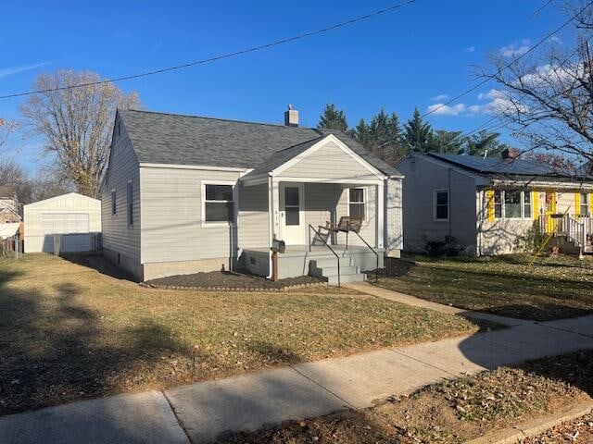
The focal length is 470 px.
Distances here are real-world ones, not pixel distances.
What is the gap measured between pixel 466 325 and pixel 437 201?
13.5 meters

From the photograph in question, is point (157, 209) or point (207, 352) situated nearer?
point (207, 352)

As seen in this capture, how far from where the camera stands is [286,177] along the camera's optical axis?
12.4 metres

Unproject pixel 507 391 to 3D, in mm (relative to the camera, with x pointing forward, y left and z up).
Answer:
(4543, -2047, -1651)

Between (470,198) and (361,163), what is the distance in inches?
266

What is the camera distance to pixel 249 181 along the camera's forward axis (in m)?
13.2

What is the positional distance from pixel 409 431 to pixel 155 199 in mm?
10227

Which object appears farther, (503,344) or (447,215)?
(447,215)

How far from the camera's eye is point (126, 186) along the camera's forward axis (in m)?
14.6

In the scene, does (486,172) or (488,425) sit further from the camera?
(486,172)

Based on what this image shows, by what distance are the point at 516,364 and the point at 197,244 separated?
929 cm

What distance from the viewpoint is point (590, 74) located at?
1060 centimetres

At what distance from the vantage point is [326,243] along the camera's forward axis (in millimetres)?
14609

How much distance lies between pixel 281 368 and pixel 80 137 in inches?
1798

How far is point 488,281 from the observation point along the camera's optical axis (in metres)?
12.1

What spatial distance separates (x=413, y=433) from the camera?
3691 millimetres

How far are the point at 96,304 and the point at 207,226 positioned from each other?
4465 mm

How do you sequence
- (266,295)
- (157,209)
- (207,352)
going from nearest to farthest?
(207,352) → (266,295) → (157,209)

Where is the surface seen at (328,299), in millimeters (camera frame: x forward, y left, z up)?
(9500, -649, -1571)

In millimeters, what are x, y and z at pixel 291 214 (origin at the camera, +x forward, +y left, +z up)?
(14766, 161, 249)

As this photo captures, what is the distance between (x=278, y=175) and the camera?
40.2 feet

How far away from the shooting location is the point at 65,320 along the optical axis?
7734mm

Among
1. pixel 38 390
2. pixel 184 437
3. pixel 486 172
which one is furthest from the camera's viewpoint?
pixel 486 172
